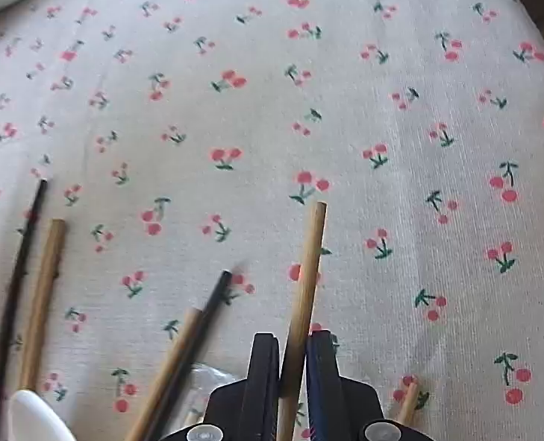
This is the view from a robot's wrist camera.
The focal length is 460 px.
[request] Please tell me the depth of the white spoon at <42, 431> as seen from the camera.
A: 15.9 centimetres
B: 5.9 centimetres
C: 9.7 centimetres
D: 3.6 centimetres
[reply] A
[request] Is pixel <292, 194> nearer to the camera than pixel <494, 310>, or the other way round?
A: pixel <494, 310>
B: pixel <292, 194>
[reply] A
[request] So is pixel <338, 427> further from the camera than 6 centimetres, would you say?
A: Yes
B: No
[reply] A
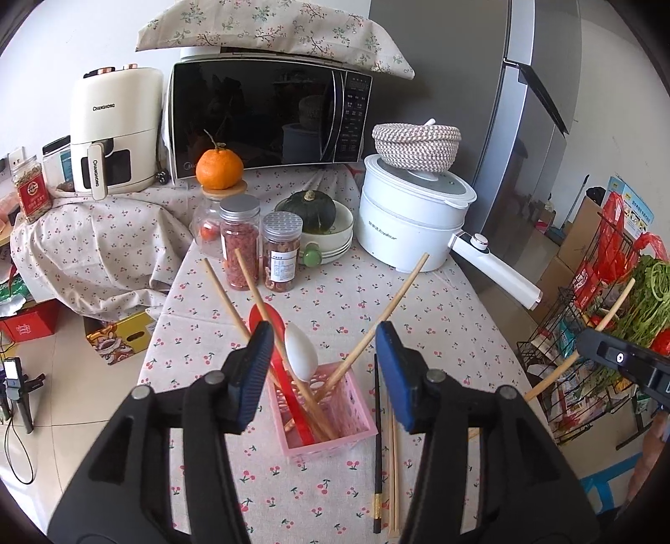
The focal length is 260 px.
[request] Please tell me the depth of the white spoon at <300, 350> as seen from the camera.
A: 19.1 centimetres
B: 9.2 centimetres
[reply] A
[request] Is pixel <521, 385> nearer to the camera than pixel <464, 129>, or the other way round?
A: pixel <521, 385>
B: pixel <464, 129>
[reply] A
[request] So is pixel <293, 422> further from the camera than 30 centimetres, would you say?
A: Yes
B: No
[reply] B
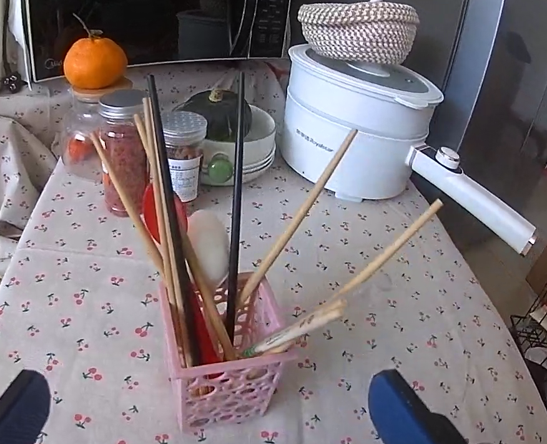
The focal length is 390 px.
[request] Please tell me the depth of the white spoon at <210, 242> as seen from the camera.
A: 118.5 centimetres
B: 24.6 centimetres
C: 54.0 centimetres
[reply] B
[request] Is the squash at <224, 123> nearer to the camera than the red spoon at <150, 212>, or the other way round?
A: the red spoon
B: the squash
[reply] A
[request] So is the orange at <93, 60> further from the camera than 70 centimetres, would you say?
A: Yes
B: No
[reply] B
